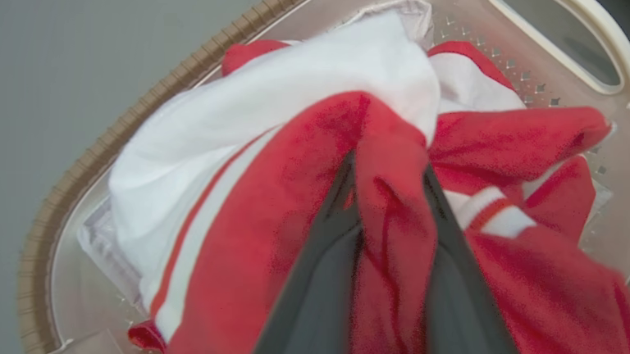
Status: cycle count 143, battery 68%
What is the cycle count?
The cycle count is 143.
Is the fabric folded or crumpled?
The fabric is crumpled in a loose pile.
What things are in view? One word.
Laundry
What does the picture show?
A dark two-fingered gripper is pinching red and white clothing piled in a pale plastic basket with a tan rim.
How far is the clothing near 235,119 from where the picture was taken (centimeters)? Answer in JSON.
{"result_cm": 11.3}
